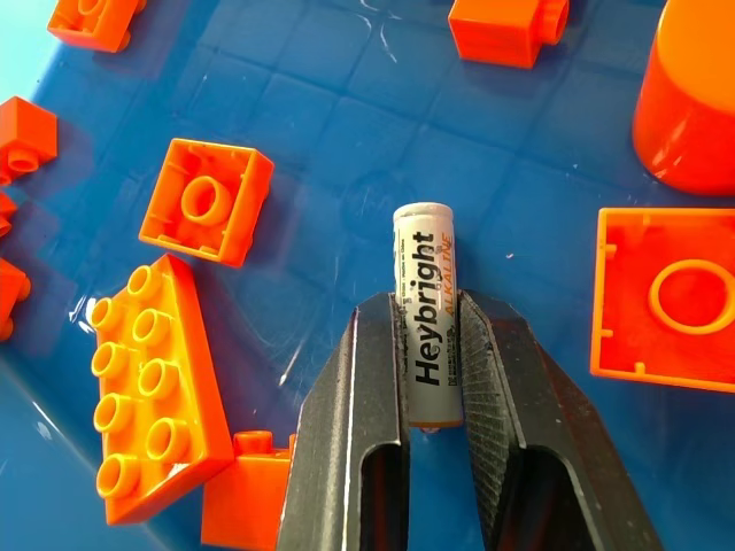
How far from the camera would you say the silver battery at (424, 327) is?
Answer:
Its depth is about 9.5 cm.
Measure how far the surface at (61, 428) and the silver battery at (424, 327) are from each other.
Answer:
I'd say 12.7 cm.
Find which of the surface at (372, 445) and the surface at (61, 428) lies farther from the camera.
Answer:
My answer is the surface at (61, 428).
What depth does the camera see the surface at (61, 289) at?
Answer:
Around 16.7 cm.
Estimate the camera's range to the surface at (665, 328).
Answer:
The camera is 8.8 cm from the surface at (665, 328).
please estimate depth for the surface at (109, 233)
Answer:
Roughly 16.4 cm from the viewpoint.
